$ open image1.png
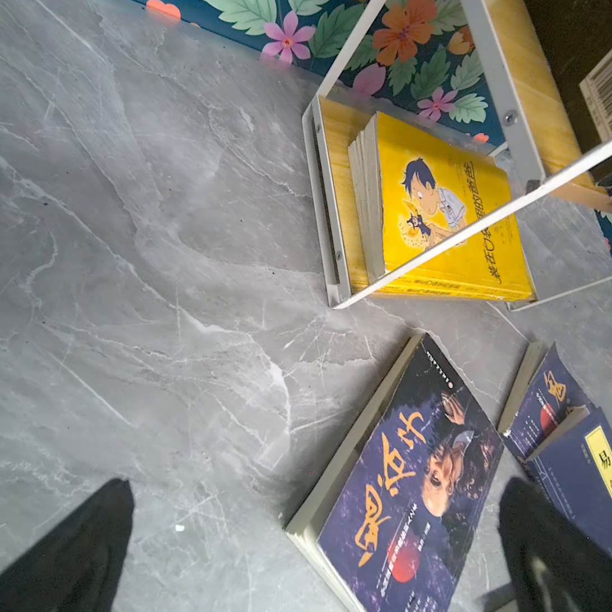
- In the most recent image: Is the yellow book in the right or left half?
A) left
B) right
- B) right
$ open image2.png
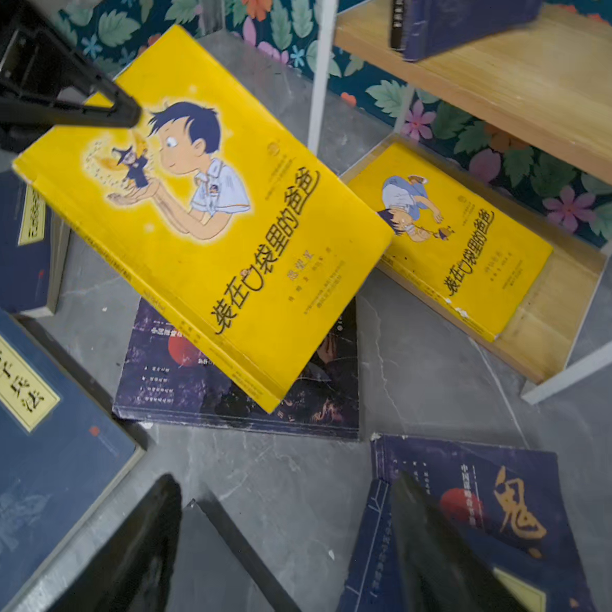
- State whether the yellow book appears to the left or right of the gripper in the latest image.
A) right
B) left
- B) left
